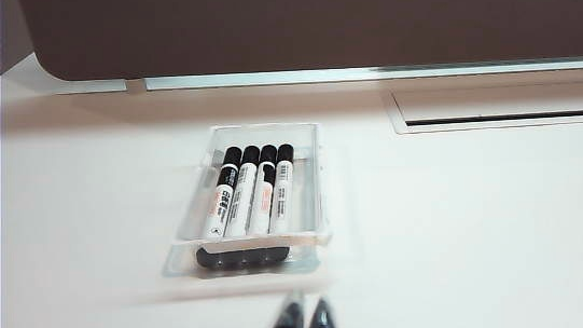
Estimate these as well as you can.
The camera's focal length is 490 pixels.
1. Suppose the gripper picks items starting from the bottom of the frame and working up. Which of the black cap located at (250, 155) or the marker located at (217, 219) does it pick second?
The black cap.
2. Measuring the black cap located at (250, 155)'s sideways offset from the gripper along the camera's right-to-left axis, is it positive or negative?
Positive.
